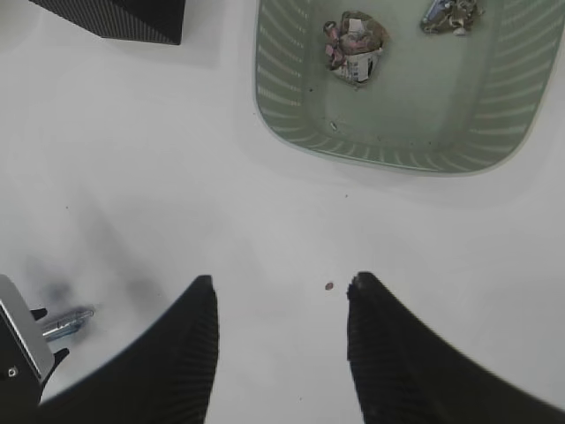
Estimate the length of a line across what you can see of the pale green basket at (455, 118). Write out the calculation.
True size ≈ 15.0 cm
Edge pixels: (256, 87), (546, 87)
Size in the image = 546 − 256 = 290 px
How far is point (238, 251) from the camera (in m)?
0.347
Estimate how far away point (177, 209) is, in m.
0.356
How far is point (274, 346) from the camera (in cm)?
34.4
